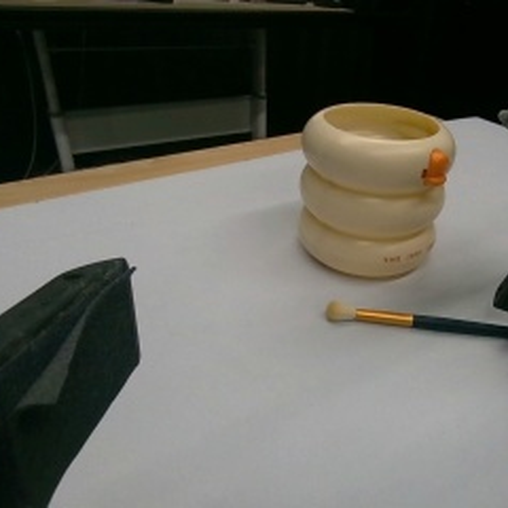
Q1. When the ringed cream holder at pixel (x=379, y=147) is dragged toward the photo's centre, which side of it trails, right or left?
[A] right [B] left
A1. [A] right

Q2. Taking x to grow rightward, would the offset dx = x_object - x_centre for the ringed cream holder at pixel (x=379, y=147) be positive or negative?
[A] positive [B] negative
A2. [A] positive

